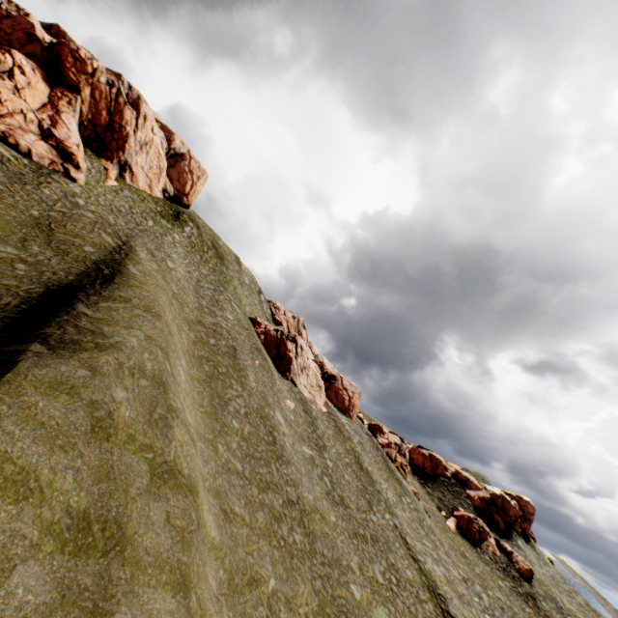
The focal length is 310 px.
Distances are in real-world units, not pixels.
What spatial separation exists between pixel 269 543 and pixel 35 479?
15.4m

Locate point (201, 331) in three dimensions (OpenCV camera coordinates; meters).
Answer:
(-11.45, 2.41, 32.88)

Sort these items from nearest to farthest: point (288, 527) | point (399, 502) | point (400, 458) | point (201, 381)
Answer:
point (288, 527), point (201, 381), point (399, 502), point (400, 458)

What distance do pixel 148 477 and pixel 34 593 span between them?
4.85 m

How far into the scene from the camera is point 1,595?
24.2 ft

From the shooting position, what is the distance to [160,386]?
16.2 metres

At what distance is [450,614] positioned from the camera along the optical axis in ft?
90.3

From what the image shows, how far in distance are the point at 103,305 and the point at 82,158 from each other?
25240 mm

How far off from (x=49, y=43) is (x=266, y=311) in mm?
48600

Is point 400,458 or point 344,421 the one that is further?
point 400,458

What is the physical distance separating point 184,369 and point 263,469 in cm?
996

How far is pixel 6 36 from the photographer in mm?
31953

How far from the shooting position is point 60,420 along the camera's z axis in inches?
423

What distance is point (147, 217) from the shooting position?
40656 mm

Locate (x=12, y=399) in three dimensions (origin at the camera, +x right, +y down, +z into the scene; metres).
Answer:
(-9.47, 2.88, 9.85)

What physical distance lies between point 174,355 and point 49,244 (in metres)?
13.2

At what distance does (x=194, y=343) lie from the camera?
30.0 m

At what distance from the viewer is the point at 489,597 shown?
3884 centimetres

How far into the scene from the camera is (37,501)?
9.02m

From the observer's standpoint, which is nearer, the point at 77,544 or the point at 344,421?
the point at 77,544

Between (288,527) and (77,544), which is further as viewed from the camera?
(288,527)

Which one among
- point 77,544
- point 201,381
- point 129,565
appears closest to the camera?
point 77,544

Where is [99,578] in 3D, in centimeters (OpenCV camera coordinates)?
(-624, 806, 923)
